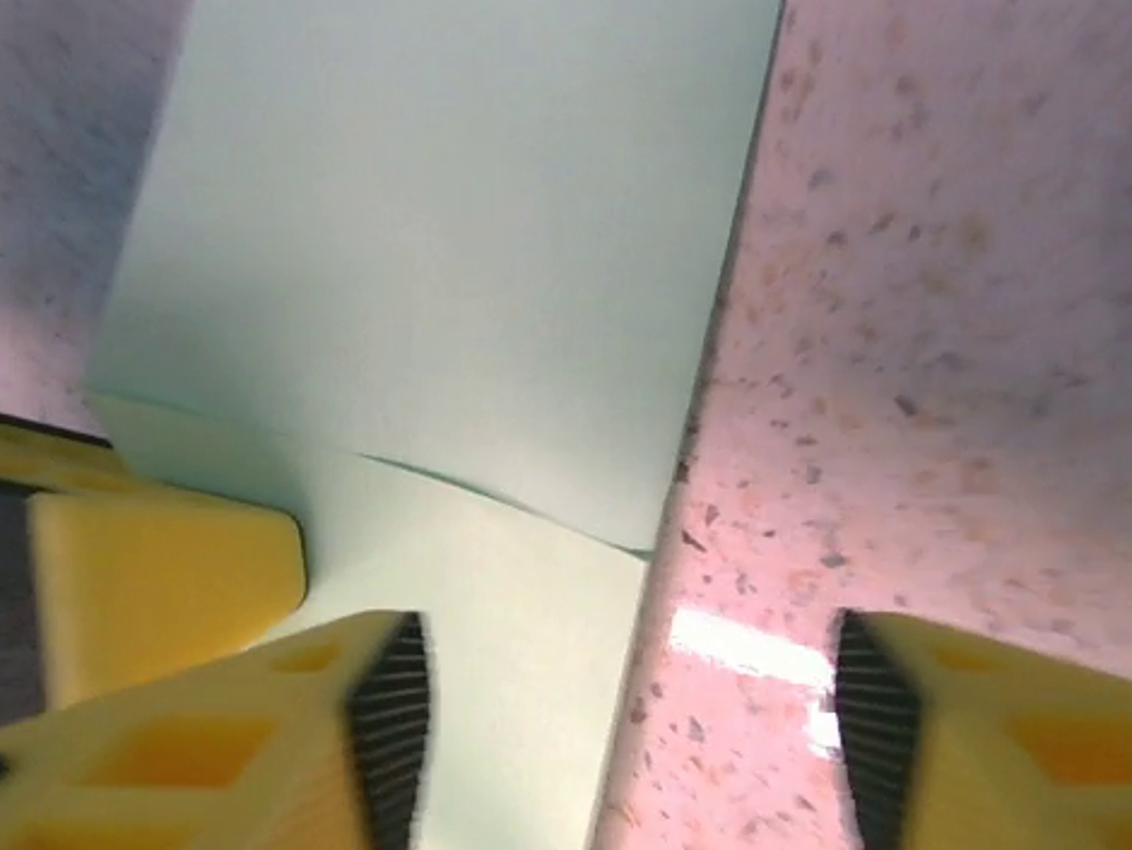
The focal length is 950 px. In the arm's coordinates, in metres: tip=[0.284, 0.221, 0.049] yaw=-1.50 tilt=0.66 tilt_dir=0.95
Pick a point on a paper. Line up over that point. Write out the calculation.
Paper: pixel (446, 176)
Spot straight below the gripper: (787, 544)
Error right in the image ≈ -0.058 m
Error up in the image ≈ 0.053 m
Image right, in the arm's axes = (cos(yaw), sin(yaw)) = (cos(-1.50), sin(-1.50)) = (0.071, -0.997)
Image up, in the arm's axes = (-sin(yaw), cos(yaw)) = (0.997, 0.071)
Move = error right × image right + error up × image up = -0.058 × (0.071, -0.997) + 0.053 × (0.997, 0.071) = (0.049, 0.062) m
Goal = tip + move = (0.284, 0.221) + (0.049, 0.062) = (0.333, 0.283) m
Distance to move = √(0.049² + 0.062²) = 0.079 m
Lined up already (within 0.02 m)? 0.079 ≥ 0.02, so no
